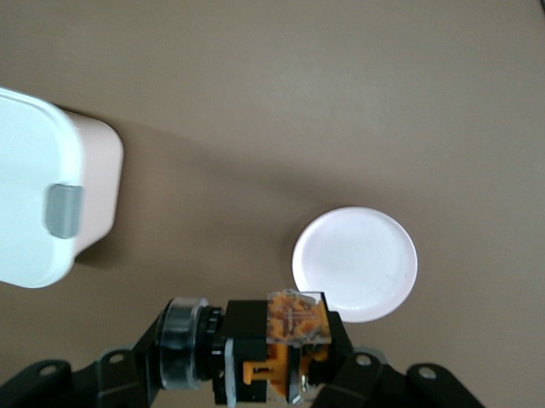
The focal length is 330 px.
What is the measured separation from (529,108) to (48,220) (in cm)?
63.2

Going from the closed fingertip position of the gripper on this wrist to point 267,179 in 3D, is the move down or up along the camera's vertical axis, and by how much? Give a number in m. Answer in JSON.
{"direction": "up", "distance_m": 0.099}

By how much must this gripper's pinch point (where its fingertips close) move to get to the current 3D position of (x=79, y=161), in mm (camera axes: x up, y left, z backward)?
(110, 214, -212)

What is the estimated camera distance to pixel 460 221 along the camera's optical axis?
484 millimetres

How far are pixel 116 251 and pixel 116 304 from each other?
10.3 cm

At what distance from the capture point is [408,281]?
1.644ft

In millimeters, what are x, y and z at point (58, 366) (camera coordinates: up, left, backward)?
(-49, 65, -98)

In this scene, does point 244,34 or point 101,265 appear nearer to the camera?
point 244,34

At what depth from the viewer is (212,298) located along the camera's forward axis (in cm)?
56.0

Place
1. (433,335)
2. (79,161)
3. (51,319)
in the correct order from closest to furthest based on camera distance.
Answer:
(79,161) < (433,335) < (51,319)

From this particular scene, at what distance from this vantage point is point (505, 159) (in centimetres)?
45.8

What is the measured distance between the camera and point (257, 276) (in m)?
0.541

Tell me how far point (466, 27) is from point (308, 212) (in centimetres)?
32.6

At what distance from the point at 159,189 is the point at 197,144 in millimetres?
99

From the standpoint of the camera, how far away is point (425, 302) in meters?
0.517

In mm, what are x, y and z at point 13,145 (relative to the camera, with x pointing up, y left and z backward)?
(69, 299, -374)

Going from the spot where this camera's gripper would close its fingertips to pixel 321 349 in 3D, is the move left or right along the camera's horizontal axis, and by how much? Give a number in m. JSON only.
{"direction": "right", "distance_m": 0.028}

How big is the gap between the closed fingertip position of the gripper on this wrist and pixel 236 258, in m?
0.380

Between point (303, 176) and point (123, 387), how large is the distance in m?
0.419

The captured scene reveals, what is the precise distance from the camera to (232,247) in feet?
1.758

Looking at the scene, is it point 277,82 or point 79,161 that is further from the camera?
point 277,82

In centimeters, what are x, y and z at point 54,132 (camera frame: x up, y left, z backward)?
(8.2, 24.6, -36.4)

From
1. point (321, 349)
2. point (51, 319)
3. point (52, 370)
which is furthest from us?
point (51, 319)

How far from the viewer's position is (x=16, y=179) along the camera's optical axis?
1.255ft

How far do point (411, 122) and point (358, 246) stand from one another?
197 millimetres

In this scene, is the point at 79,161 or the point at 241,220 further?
the point at 241,220

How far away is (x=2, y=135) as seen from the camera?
14.68 inches
